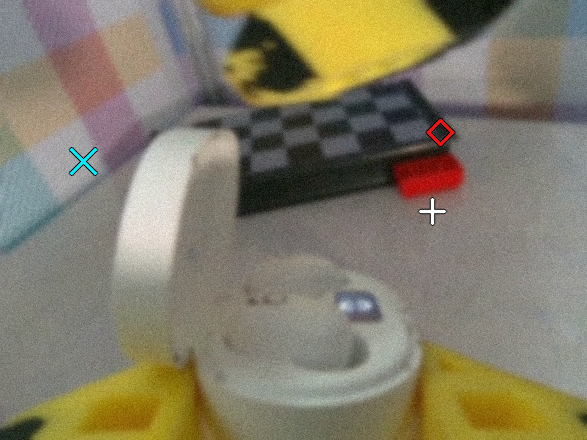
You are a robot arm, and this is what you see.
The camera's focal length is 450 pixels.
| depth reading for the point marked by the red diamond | 46.7 cm |
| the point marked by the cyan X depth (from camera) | 62.0 cm |
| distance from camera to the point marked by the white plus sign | 43.6 cm |
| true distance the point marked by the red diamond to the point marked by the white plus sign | 9.2 cm |
